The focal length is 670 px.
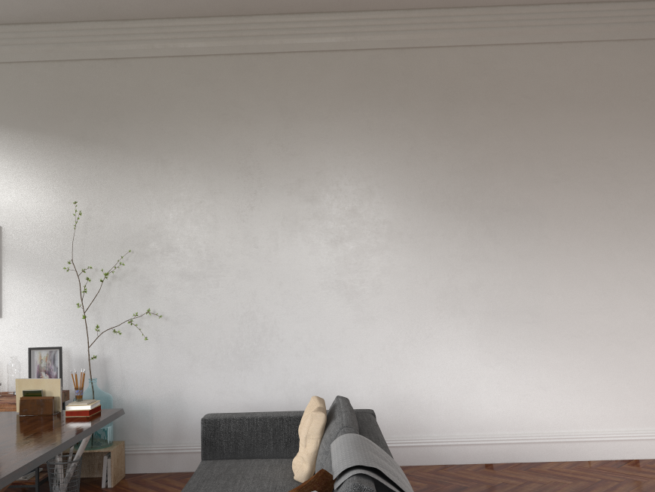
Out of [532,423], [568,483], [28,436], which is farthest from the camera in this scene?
[532,423]

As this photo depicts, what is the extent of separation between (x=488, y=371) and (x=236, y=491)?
9.28ft

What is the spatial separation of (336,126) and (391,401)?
96.8 inches

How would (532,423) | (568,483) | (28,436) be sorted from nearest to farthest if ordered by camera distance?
(28,436)
(568,483)
(532,423)

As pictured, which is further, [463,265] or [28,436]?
[463,265]

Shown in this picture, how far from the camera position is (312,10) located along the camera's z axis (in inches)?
234

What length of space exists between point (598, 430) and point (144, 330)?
402 cm

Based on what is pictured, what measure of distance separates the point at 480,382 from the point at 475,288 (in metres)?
0.81

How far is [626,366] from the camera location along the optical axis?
582 centimetres

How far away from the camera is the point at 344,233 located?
5.88m

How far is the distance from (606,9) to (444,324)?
10.3ft

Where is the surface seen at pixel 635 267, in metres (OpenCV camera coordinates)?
(2.68, 0.19, 5.88)

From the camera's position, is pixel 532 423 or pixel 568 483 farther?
pixel 532 423

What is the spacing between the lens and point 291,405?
18.9 feet

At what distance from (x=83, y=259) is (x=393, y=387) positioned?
116 inches

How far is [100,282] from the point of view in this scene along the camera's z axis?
582 centimetres

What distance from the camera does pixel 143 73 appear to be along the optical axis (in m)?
5.96

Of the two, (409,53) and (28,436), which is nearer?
(28,436)

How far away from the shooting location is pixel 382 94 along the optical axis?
5.97 meters

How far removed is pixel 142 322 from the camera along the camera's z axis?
5799mm

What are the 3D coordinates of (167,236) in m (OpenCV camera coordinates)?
(-1.41, -0.09, 5.85)

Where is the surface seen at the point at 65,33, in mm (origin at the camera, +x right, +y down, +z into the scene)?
(-2344, -1896, 5947)

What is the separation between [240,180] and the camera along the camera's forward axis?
5.90 meters
